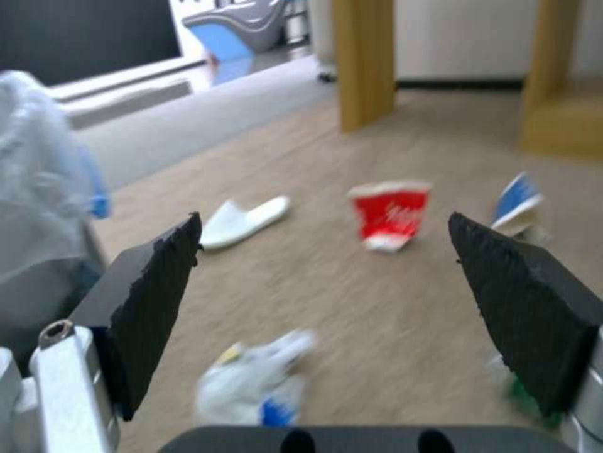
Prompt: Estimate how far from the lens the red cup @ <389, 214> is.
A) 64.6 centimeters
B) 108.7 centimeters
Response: A

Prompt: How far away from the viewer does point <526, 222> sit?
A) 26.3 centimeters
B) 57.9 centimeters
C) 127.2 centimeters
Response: B

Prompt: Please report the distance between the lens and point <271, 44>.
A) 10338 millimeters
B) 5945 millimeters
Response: B

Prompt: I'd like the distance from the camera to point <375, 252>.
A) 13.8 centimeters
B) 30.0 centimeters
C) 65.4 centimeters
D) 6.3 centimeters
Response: C

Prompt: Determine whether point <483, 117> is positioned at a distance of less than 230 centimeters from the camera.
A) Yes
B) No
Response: A

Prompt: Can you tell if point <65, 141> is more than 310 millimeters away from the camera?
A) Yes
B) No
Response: A

